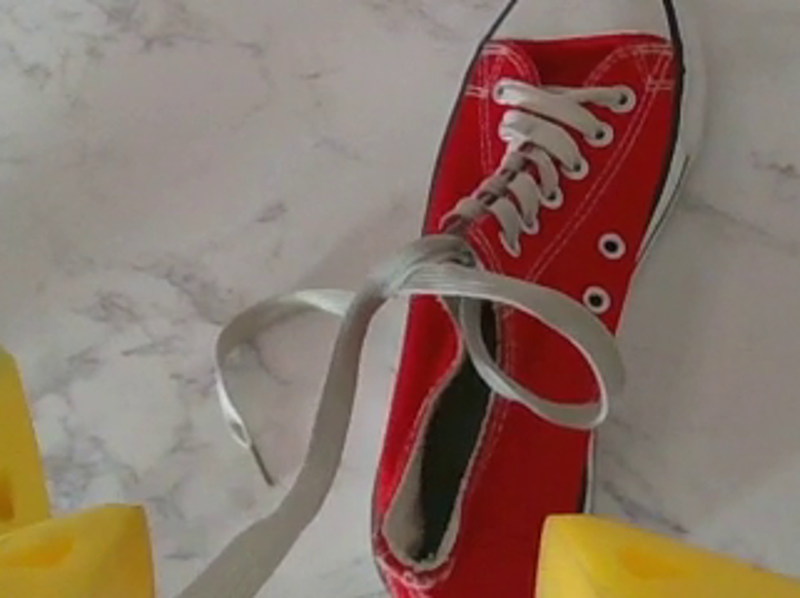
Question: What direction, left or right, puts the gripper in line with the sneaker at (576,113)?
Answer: right

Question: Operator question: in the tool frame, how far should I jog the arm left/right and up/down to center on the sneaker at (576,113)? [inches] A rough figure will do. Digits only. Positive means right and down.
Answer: [3, 2]

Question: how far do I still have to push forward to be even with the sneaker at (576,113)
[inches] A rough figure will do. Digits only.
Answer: 9

